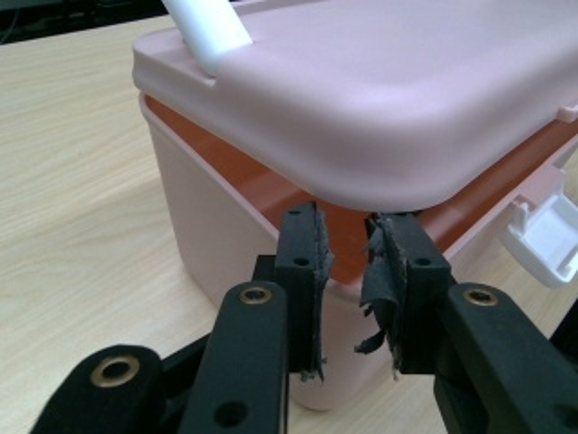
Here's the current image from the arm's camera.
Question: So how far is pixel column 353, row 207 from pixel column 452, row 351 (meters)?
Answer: Somewhere around 0.041 m.

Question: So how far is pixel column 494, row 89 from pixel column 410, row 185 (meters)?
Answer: Somewhere around 0.036 m.

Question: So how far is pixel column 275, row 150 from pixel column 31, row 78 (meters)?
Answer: Somewhere around 0.430 m.

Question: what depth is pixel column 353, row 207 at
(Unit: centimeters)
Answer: 9.7 cm, roughly.

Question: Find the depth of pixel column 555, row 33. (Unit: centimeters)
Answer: The camera is 14.0 cm from pixel column 555, row 33.

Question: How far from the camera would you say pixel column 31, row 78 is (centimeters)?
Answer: 42.5 cm, roughly.

